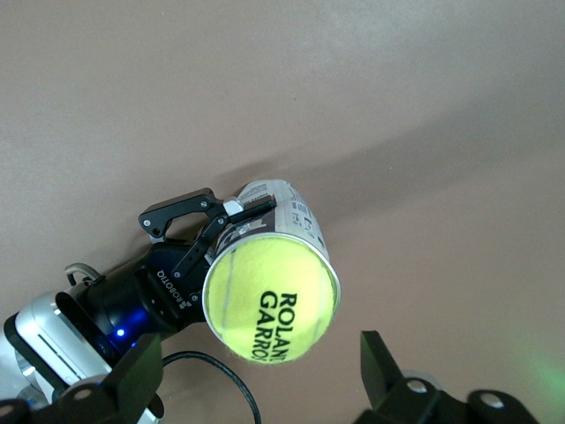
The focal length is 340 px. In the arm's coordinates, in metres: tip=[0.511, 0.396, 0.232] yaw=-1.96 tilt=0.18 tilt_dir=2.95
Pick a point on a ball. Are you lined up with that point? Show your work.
Ball: at (270, 300)
Where the gripper would land: (262, 318)
Error right in the picture ≈ 0.004 m
Error up in the picture ≈ 0.009 m
Picture right, in the arm's axes = (cos(yaw), sin(yaw)) = (cos(-1.96), sin(-1.96)) = (-0.379, -0.925)
Picture up, in the arm's axes = (-sin(yaw), cos(yaw)) = (0.925, -0.379)
Move = error right · picture right + error up · picture up = 0.004 · (-0.379, -0.925) + 0.009 · (0.925, -0.379) = (0.007, -0.007) m
Goal = tip + move = (0.511, 0.396) + (0.007, -0.007) = (0.518, 0.389) m
Length of the move = √(0.007² + (-0.007)²) = 0.010 m
Lined up (within 0.02 m)? 0.010 < 0.02, so yes
